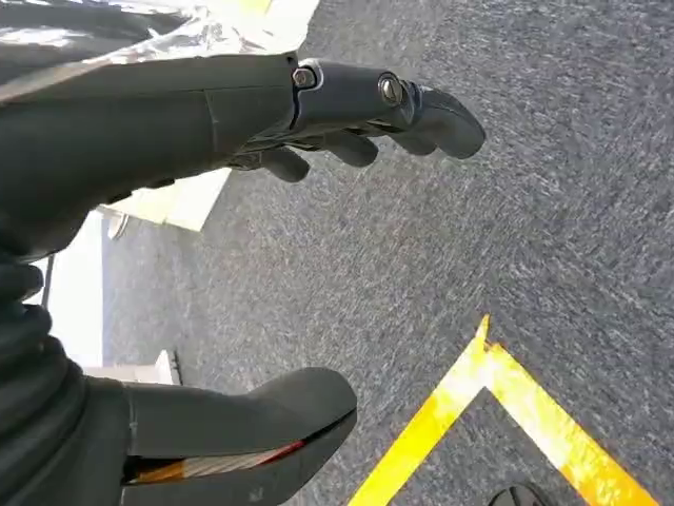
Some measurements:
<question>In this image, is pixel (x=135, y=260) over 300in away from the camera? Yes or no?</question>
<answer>no</answer>
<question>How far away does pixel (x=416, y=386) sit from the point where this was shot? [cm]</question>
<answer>Roughly 93.7cm.</answer>
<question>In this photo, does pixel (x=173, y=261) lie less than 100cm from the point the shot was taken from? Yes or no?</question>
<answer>no</answer>
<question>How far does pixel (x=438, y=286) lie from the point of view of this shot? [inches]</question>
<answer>38.3in or so.</answer>
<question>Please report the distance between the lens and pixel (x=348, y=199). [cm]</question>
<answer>It's 136.9cm away.</answer>
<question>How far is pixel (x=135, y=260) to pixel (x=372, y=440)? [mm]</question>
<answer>roughly 2502mm</answer>
